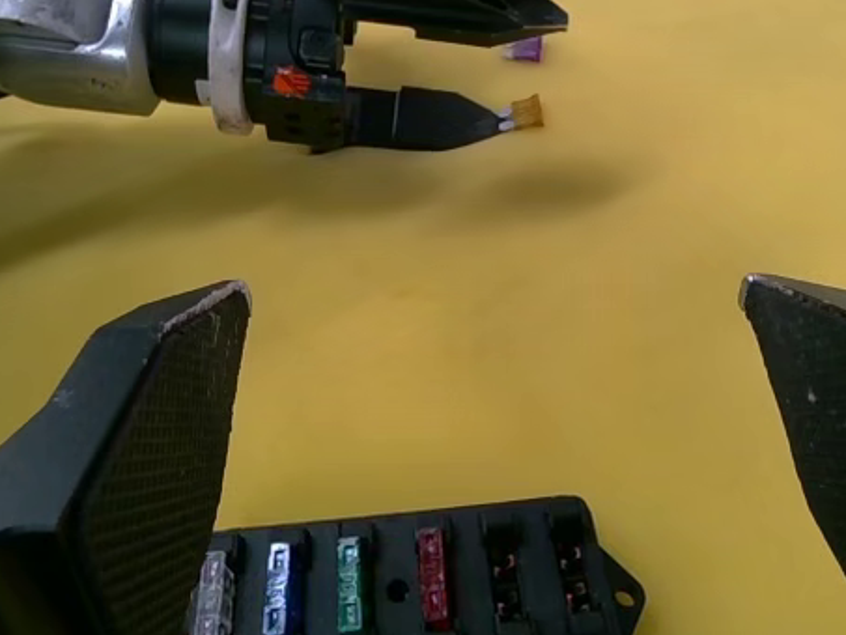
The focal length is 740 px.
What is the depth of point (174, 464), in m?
0.074
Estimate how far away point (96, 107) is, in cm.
29.1
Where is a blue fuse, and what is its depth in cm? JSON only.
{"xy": [284, 583], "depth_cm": 16.7}
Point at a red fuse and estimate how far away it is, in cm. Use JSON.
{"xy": [434, 550], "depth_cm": 17.1}
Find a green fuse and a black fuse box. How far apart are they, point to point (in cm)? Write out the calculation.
Green fuse: at (350, 550), depth ≈ 17.2 cm
Black fuse box: at (492, 596), depth ≈ 16.7 cm
Offset across the image ≈ 3.4 cm
Depth offset = 17.2 − 16.7 = 0.5 cm
Total distance = √(offset across the image² + depth offset²) = √(3.4² + 0.5²) = 3.4 cm
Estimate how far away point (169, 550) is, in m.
0.072
